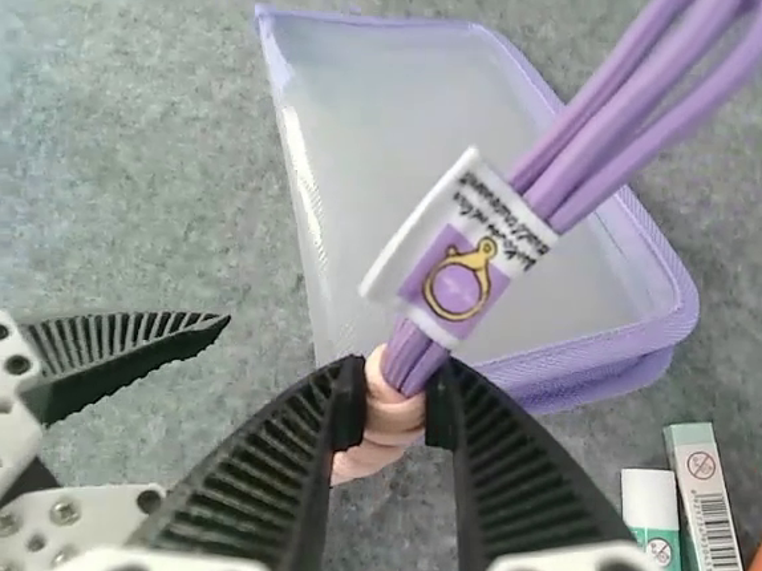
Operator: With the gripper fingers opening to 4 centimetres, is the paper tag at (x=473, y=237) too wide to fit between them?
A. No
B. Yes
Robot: A. No
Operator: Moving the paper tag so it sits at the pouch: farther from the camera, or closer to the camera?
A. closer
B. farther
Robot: B. farther
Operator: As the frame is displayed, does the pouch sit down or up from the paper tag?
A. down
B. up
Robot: B. up
